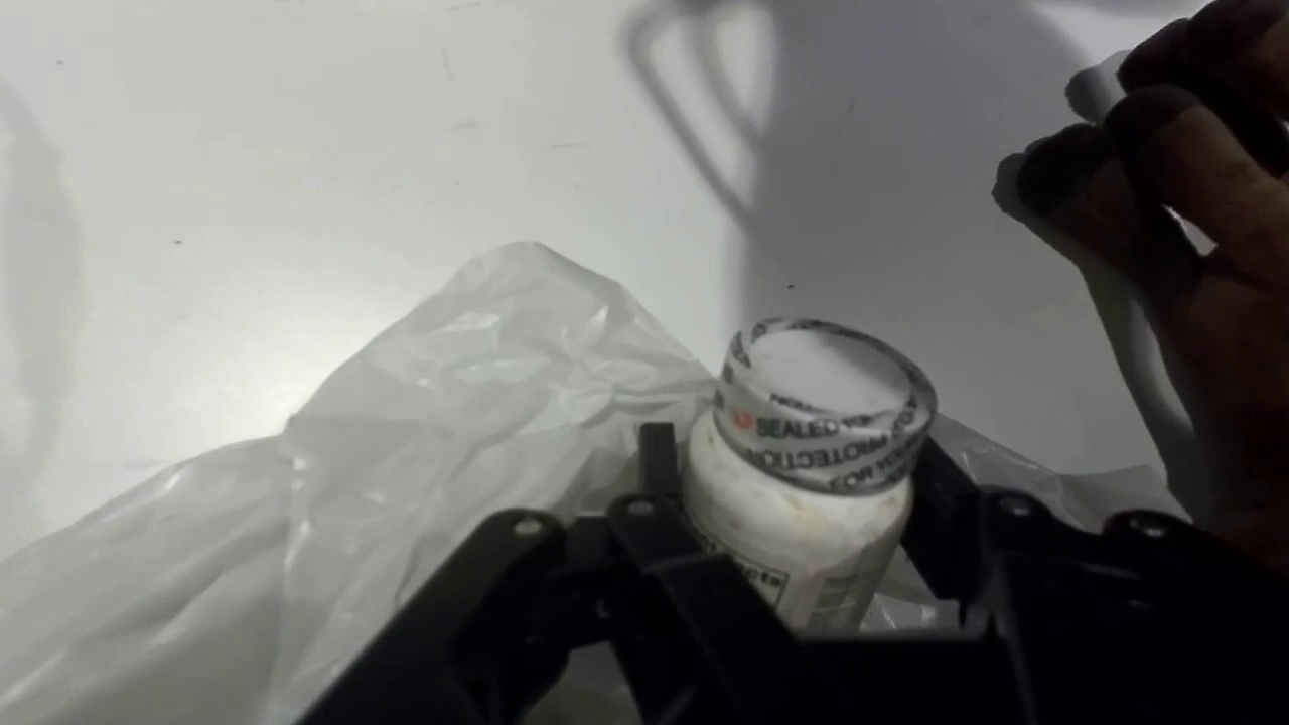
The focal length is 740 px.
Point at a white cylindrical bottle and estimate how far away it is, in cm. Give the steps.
Position in the image: (808, 436)
Endpoints: (695, 426), (908, 515)
Apparent span = sqrt((908 - 695)**2 + (515 - 426)**2) = 231 px
True span ~ 4.3 cm
Depth = focal length * true span / apparent span = 740 * 4.3 / 231 = 13.8 cm
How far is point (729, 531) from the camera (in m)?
0.14
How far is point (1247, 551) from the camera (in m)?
0.23
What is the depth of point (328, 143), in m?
0.23
